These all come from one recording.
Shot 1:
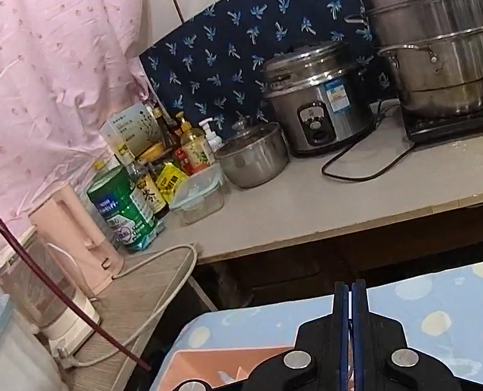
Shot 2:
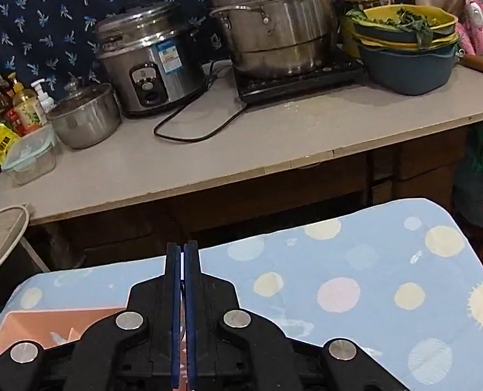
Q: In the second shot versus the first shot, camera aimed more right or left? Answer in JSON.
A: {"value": "right"}
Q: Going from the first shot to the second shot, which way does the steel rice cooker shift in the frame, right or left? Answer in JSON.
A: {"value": "left"}
